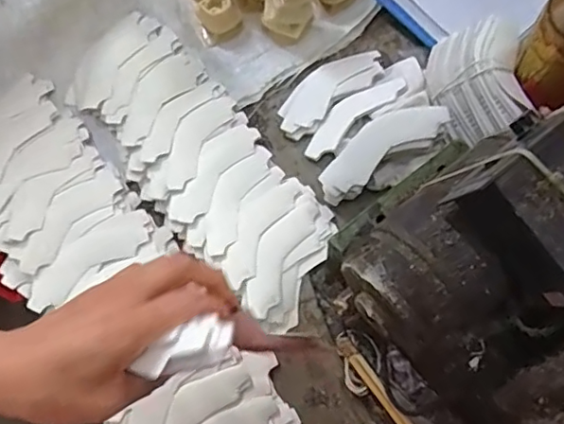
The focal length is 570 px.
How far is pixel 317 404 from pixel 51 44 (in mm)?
487

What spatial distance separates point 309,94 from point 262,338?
30.1cm

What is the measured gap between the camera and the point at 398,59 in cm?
59.9

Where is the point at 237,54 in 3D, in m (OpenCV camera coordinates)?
(-0.049, -0.172, 0.621)

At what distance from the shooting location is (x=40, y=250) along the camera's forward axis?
20.36 inches

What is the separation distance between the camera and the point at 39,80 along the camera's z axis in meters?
0.610

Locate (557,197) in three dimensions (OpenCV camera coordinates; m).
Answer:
(0.149, -0.008, 0.308)

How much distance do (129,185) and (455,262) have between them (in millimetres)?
331

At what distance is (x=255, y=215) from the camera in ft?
1.737

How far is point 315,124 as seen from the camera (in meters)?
0.574

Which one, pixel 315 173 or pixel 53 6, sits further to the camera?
pixel 53 6

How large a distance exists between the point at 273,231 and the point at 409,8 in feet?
0.941

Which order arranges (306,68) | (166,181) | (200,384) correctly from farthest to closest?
(306,68) → (166,181) → (200,384)

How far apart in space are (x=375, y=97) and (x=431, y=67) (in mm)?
62

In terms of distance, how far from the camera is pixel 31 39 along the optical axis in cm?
64.6

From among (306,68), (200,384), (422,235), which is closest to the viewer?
(422,235)

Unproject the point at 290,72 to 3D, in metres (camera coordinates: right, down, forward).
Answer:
(0.009, -0.149, 0.606)

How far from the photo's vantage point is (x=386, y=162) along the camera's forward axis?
54.4cm

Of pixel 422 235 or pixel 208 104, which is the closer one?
pixel 422 235

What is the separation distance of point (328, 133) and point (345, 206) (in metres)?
0.079

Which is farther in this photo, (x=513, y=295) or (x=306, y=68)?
(x=306, y=68)

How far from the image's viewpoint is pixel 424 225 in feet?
1.186

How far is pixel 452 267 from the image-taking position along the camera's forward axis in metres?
0.350
